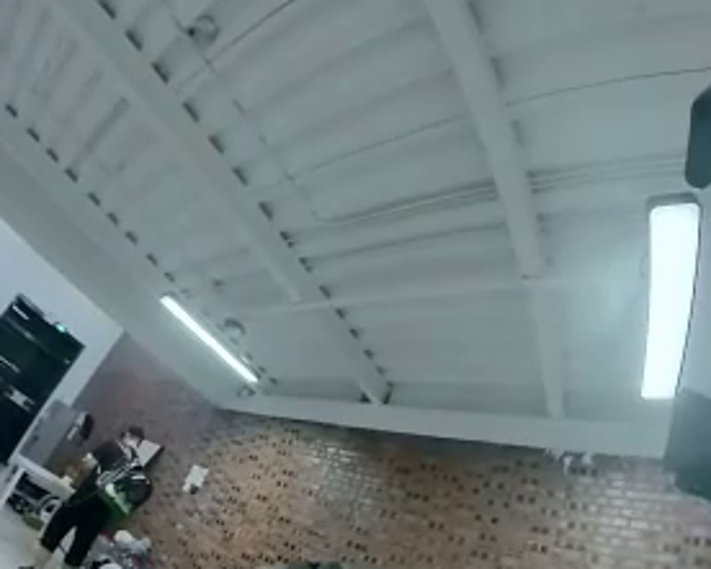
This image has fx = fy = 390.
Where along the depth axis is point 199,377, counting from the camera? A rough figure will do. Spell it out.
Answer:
Four hundred eighteen centimetres
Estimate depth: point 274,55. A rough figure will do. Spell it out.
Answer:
One hundred seventy-three centimetres
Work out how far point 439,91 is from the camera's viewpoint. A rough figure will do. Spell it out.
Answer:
One hundred sixty-four centimetres
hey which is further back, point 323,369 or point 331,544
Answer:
Point 323,369
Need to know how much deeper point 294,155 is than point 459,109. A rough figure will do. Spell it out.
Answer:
Forty-five centimetres
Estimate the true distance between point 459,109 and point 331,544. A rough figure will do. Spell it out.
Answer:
Two hundred ninety-one centimetres
